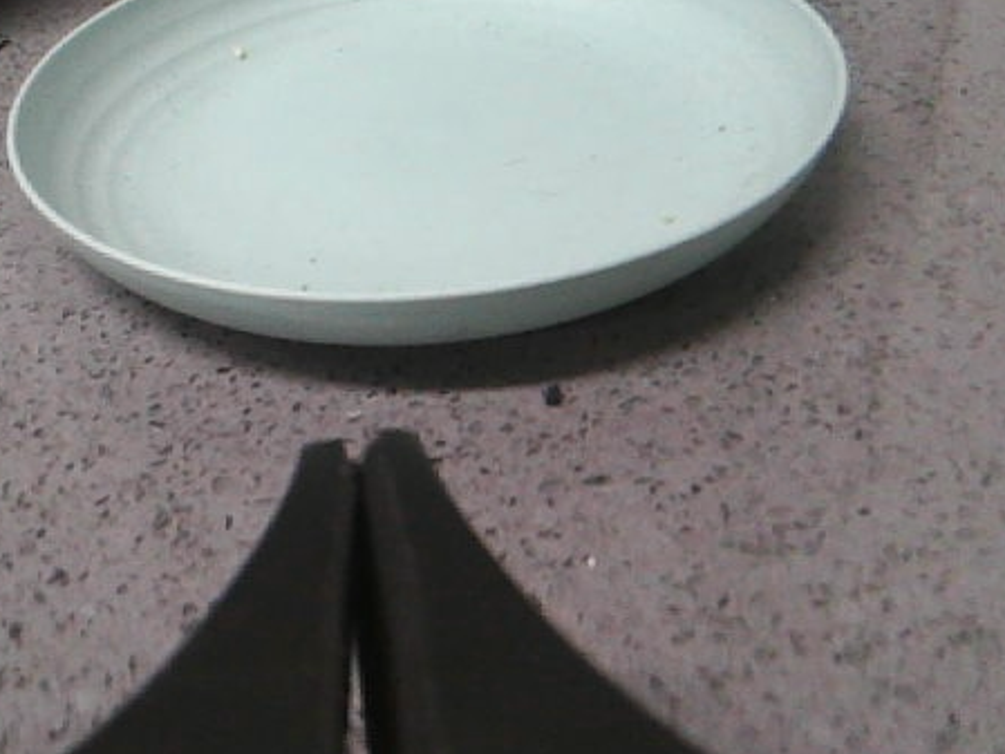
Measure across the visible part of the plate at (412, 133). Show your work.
Physical size ≈ 18.5 cm
Opposite edges: (11, 162), (841, 103)
Apparent size = √((841 − 11)² + (162 − 103)²) = 832 px
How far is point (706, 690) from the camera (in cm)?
15.7
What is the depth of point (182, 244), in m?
0.26
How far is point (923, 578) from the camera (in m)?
0.17
